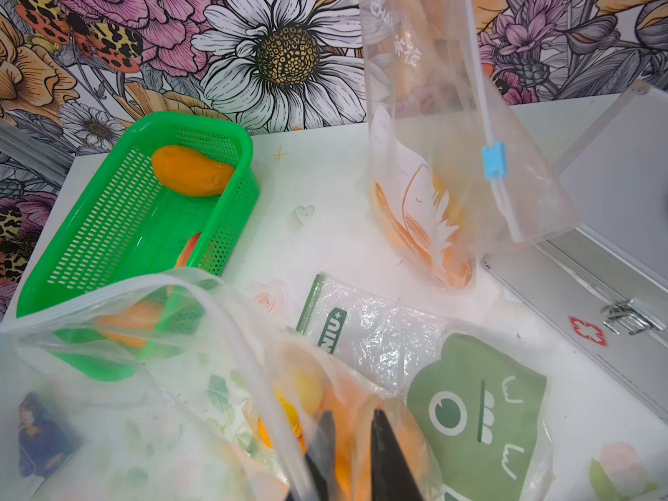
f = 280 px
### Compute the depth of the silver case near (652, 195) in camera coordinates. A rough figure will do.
Roughly 20 centimeters.

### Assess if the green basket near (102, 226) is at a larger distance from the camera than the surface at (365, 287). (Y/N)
Y.

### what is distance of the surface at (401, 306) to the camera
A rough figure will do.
Roughly 38 centimeters.

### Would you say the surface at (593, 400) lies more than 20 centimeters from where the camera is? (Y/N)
Y.

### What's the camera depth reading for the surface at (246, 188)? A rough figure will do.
Roughly 46 centimeters.

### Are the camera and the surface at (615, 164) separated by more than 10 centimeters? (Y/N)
Y.

